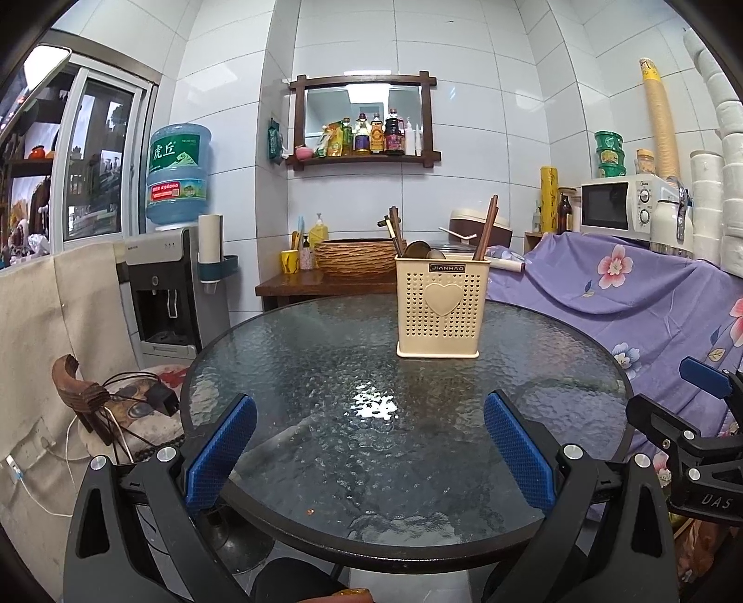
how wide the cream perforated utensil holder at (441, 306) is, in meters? I'd estimate 0.131 meters.
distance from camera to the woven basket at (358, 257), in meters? That's 1.024 meters.
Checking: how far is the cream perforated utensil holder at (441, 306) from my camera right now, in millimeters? It's about 414 millimeters away.
